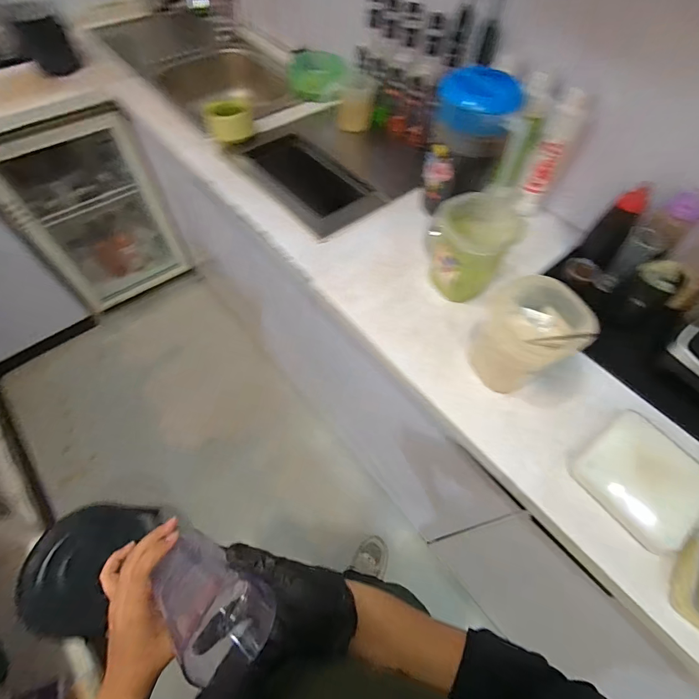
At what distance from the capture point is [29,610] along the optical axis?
2.747 feet

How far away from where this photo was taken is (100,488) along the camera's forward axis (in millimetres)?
1442

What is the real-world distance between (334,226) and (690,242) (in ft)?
2.26

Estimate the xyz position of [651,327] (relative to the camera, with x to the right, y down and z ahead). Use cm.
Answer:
(56.8, -4.2, 69.8)

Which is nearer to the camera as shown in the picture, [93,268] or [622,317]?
[622,317]

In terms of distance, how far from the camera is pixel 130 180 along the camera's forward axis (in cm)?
147.4

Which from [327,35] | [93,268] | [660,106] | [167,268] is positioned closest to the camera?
[660,106]

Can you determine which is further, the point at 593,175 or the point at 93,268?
the point at 93,268

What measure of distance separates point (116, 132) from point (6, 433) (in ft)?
4.01

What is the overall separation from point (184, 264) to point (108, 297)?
0.37 meters

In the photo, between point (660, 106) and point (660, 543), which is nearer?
point (660, 543)

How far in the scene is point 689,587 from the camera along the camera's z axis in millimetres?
473

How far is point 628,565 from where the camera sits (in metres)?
0.57

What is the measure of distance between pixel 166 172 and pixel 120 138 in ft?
0.64

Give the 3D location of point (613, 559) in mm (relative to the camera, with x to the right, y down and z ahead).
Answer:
(417, 331, 585)

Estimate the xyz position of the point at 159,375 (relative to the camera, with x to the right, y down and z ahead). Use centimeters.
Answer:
(-86.7, 11.7, 168.9)

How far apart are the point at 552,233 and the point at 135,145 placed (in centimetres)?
146.8

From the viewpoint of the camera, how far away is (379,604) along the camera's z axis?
351 mm

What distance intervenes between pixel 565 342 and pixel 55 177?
168.7 centimetres

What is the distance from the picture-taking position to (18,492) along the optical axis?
1322mm

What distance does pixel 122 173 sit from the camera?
146.7cm

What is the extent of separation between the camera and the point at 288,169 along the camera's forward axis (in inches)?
43.84

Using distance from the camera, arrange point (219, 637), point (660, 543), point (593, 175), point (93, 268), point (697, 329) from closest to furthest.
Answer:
1. point (219, 637)
2. point (660, 543)
3. point (697, 329)
4. point (593, 175)
5. point (93, 268)
